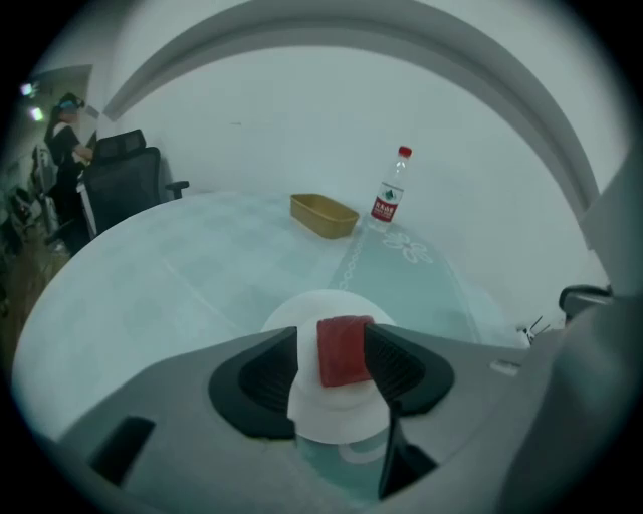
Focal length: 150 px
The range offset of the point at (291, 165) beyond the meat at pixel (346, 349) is 422 millimetres.
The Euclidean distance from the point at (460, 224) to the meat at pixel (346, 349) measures 707 millimetres.
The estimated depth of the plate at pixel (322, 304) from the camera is 172 millimetres.
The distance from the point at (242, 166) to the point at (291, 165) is 247 millimetres.
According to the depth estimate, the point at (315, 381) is 112 millimetres from the camera.
